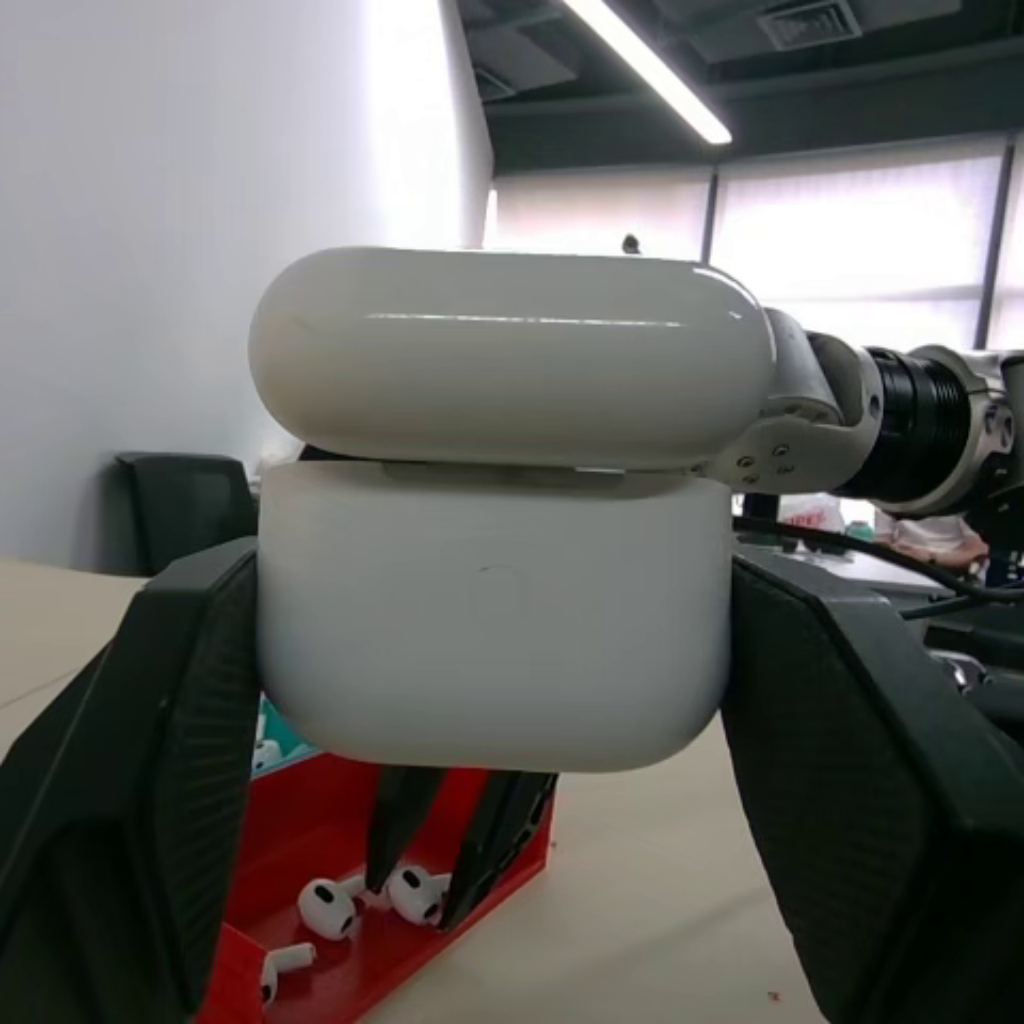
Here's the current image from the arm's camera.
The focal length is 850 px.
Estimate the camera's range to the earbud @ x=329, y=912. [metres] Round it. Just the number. 0.27
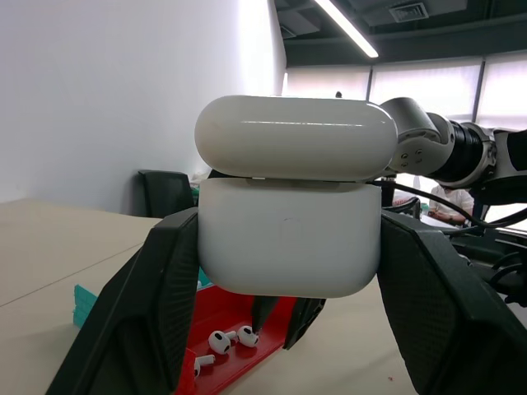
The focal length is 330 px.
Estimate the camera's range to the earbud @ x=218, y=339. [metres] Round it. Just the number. 0.28
